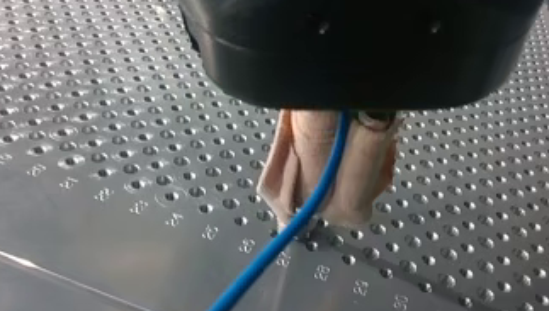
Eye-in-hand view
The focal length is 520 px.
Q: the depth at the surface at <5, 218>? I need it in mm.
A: 250 mm
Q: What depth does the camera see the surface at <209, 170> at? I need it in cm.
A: 30.4 cm
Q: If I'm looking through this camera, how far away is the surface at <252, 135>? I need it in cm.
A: 33.8 cm
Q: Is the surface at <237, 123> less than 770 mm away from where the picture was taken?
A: Yes
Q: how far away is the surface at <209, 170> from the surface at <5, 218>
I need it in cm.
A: 10.5 cm
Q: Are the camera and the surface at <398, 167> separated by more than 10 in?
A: Yes
